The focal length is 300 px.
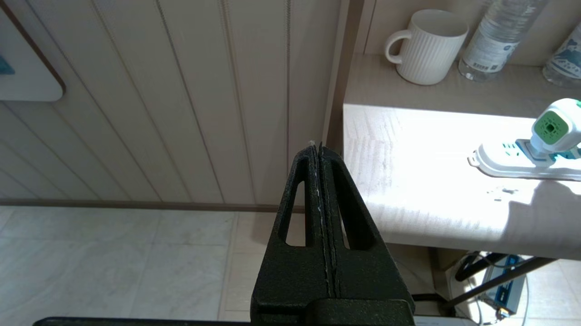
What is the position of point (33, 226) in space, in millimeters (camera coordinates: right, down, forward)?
(-1069, 247, 1216)

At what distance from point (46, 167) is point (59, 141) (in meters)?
0.206

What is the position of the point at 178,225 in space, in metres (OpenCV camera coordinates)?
(-0.462, 0.240, 1.219)

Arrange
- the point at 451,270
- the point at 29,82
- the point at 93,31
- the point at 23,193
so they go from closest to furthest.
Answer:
1. the point at 93,31
2. the point at 29,82
3. the point at 451,270
4. the point at 23,193

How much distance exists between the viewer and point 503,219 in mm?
397

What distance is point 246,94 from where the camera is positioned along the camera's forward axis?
743mm

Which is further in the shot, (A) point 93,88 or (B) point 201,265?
(B) point 201,265

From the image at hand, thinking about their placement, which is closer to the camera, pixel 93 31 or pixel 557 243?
pixel 557 243

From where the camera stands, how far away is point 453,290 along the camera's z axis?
1.057m

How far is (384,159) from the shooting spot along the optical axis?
431 millimetres

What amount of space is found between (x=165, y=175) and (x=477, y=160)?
98.9cm

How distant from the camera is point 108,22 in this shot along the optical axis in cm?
61.2

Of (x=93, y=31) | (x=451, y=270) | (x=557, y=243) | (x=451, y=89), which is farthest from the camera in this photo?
(x=451, y=270)

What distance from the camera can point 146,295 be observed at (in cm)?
104.9

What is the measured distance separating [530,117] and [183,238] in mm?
1147

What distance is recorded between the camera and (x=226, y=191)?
1153mm

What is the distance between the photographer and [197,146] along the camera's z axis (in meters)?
0.932

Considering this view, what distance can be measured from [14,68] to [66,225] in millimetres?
750

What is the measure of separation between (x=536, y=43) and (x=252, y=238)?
3.378 ft

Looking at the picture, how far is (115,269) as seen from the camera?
1106 mm

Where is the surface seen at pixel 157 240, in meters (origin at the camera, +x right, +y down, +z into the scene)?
(-0.534, 0.294, 1.177)

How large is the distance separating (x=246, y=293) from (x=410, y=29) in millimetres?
950
